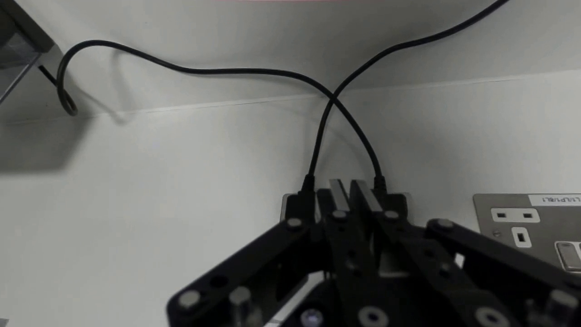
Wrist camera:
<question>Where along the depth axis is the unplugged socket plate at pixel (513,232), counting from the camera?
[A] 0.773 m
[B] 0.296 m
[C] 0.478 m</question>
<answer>B</answer>
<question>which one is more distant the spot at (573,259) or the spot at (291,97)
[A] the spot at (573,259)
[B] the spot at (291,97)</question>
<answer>B</answer>
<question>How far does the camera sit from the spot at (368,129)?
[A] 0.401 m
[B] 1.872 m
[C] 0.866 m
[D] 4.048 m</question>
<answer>A</answer>
